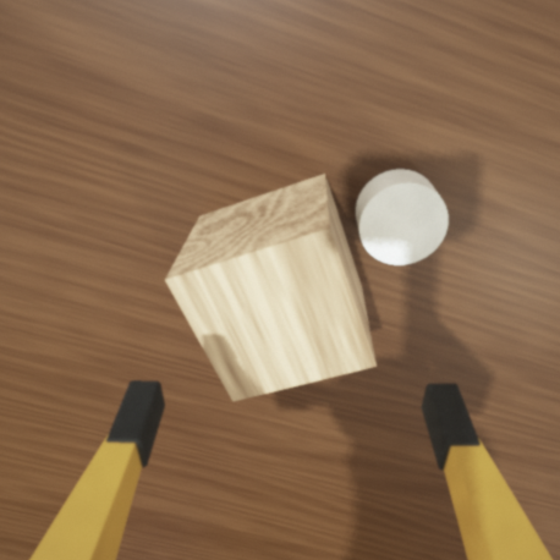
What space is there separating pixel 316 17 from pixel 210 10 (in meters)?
0.039

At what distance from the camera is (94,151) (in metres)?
0.208

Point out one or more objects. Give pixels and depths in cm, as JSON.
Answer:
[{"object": "cap", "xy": [401, 217], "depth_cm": 19.4}, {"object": "block", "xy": [274, 291], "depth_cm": 16.6}]

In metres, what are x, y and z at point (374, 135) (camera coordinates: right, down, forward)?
(0.040, -0.060, 0.197)

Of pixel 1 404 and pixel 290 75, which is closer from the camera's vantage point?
pixel 290 75

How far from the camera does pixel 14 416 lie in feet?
0.954

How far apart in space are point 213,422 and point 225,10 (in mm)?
215

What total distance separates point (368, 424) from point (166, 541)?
0.187m

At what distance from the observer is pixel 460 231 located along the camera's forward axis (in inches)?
8.48

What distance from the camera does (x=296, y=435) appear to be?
28.6cm

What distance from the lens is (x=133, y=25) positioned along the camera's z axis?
183 mm

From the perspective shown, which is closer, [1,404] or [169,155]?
[169,155]

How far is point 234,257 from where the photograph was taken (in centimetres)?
16.1

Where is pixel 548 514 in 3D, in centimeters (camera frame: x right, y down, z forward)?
(18.1, 15.7, 30.9)

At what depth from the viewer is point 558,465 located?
286mm

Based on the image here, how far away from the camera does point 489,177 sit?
0.665ft

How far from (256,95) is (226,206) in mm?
49
